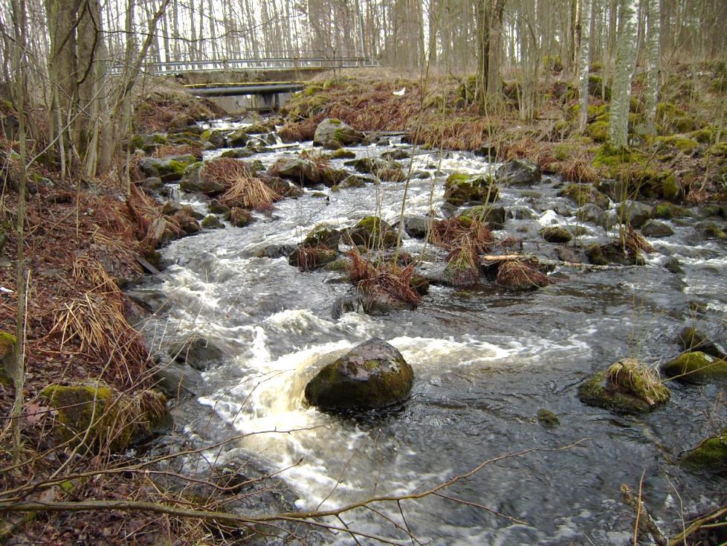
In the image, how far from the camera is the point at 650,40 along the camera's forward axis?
1408 centimetres

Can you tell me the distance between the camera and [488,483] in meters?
3.99

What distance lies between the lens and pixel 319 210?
457 inches

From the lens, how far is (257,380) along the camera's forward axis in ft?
17.7

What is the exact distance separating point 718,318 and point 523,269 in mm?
2431

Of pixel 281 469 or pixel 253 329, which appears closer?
pixel 281 469

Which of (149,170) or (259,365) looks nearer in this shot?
(259,365)

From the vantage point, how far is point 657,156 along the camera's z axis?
42.1 ft

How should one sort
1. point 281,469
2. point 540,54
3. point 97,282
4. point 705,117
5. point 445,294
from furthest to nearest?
point 540,54, point 705,117, point 445,294, point 97,282, point 281,469

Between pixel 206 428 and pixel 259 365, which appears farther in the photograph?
pixel 259 365

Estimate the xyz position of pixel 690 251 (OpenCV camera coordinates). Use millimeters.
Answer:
(5429, -351, 8859)

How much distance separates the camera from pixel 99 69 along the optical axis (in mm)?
8594

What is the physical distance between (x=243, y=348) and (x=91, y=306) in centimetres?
164

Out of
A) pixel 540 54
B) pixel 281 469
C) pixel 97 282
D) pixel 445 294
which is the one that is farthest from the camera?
pixel 540 54

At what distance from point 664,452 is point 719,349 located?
1.90 m

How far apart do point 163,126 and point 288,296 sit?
16587 millimetres

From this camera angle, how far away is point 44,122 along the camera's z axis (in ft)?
27.6

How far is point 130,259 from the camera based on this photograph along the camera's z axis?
768 centimetres

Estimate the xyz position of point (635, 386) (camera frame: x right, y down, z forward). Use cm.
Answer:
(242, 101, 474)

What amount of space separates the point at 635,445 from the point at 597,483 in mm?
594

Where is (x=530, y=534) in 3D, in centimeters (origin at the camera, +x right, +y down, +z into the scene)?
(110, 172, 351)

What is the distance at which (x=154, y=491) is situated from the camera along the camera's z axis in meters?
3.17

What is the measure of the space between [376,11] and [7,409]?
110 feet
